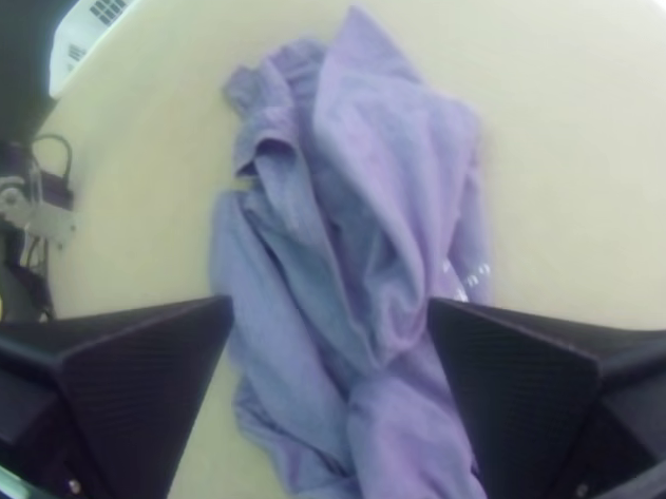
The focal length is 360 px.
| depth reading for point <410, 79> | 23.9 cm. |
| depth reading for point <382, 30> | 25.5 cm. |
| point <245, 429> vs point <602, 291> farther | Point <245, 429>. |
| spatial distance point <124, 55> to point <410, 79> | 44.0 cm. |
